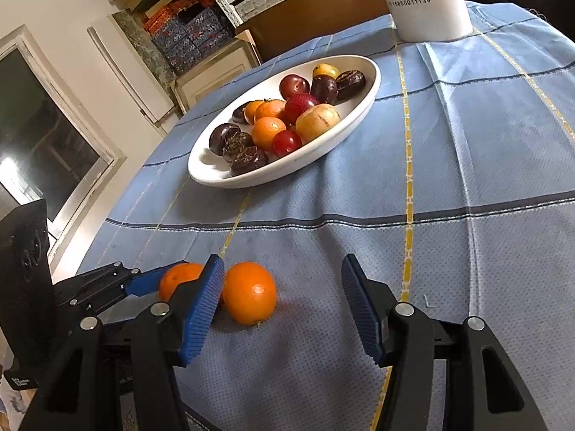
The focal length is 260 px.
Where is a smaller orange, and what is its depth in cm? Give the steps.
Pixel: (264, 129)
Edge pixels: (257, 146), (275, 117)
Apparent size = √((275 - 257)² + (146 - 117)²) = 34 px
Real size ≈ 3.5 cm
Depth = focal length · real size / apparent size = 260 · 3.5 / 34 = 26.8 cm
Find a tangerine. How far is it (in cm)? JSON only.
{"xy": [248, 293], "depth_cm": 14.1}
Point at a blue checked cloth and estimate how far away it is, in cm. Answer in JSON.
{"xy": [475, 201], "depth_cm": 12.9}
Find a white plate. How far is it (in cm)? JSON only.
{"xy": [209, 169], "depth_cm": 30.4}
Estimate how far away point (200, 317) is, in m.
0.08
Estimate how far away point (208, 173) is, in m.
0.29
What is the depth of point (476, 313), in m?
0.09
